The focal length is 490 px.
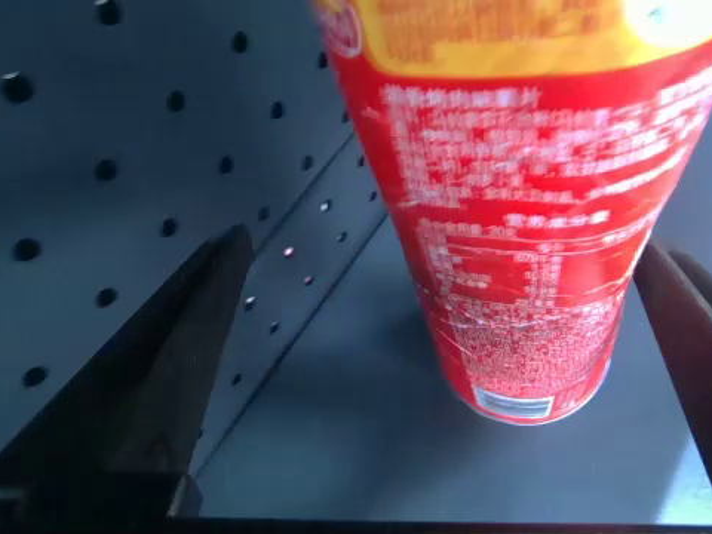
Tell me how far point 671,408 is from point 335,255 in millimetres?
141

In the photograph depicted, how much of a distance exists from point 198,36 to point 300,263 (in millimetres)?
90

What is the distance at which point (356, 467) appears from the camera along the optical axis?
0.591ft

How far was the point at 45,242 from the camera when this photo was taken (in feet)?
0.36

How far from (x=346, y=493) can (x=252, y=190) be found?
11.2cm

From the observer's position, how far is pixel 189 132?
0.415 ft

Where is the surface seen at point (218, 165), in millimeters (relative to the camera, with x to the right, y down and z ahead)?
(-37, -28, 138)

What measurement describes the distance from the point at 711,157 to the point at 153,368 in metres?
0.25

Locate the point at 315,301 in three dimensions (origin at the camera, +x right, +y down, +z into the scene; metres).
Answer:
(-0.017, 0.015, 0.209)

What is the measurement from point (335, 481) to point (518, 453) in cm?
6.8

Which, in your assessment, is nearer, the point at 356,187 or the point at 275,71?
the point at 275,71

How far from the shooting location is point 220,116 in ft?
0.43

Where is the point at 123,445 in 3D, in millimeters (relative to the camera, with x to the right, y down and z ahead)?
(-34, 26, 74)

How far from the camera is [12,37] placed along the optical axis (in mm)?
90

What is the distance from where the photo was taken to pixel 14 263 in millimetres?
107

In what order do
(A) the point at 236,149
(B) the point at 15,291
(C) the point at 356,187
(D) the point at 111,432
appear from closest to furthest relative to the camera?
(D) the point at 111,432
(B) the point at 15,291
(A) the point at 236,149
(C) the point at 356,187

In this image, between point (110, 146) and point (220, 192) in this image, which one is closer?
point (110, 146)

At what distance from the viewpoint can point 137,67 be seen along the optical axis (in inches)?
4.28

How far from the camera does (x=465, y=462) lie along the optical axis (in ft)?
0.57

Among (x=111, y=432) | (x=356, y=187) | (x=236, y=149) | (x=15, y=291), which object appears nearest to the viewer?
(x=111, y=432)

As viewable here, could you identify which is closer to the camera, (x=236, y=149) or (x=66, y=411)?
(x=66, y=411)

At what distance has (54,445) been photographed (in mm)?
73

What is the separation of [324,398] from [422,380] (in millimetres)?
40
